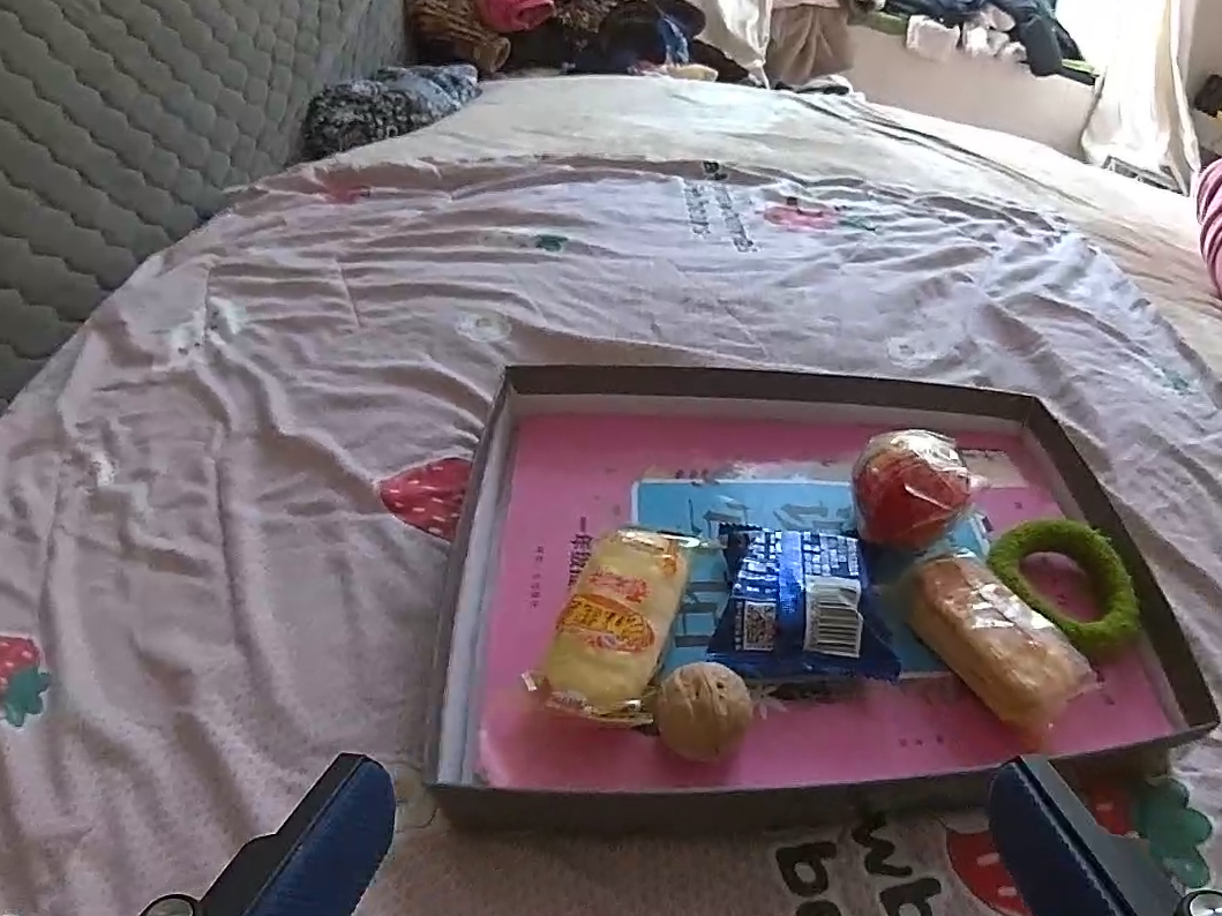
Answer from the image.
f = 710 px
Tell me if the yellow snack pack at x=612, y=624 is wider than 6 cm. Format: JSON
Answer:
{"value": false}
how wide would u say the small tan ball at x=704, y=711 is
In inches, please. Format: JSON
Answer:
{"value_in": 1.3}
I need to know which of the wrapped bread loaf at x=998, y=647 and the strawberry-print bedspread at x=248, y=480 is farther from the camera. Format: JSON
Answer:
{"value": "strawberry-print bedspread"}
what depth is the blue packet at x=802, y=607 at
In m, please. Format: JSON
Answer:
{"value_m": 0.268}
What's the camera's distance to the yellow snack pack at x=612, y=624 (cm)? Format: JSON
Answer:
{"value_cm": 25.4}
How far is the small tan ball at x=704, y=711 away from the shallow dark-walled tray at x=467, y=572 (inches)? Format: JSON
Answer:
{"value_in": 4.4}
